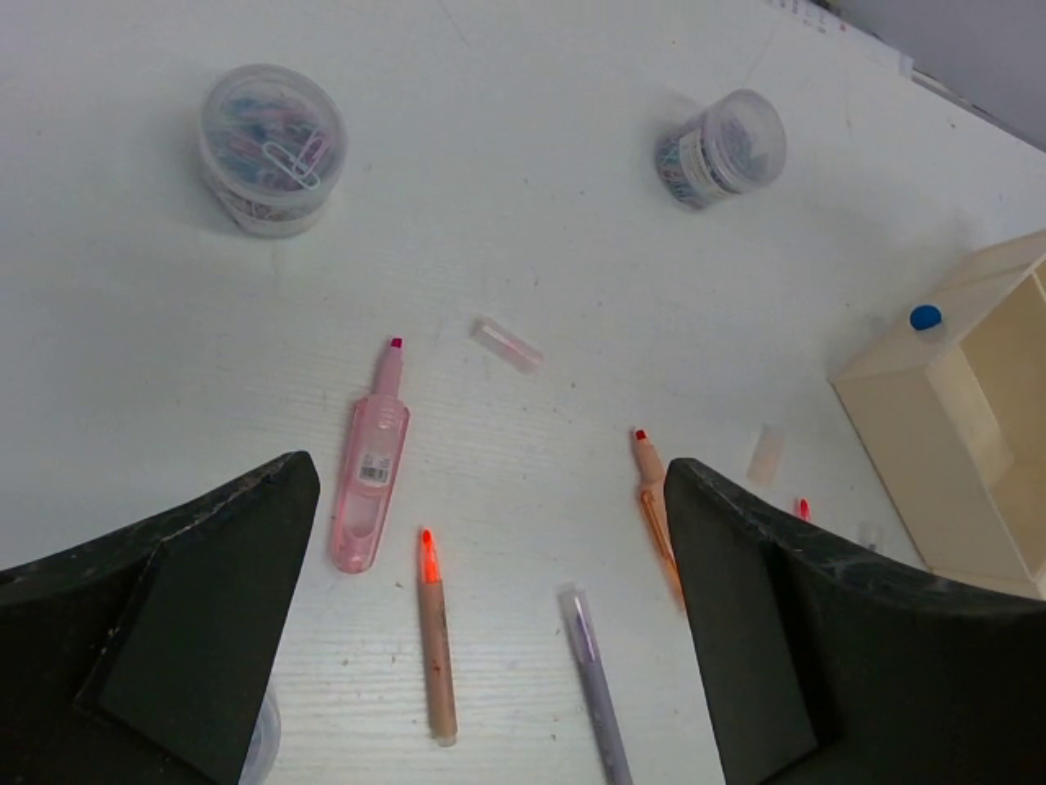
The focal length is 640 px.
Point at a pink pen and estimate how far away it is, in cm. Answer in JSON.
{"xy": [379, 417], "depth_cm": 31.5}
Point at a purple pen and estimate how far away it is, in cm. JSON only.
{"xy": [572, 597], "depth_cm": 35.6}
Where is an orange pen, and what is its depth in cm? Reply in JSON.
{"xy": [651, 470], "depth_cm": 38.0}
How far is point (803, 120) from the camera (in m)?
0.475
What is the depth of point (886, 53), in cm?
54.1
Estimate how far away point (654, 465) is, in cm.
38.1
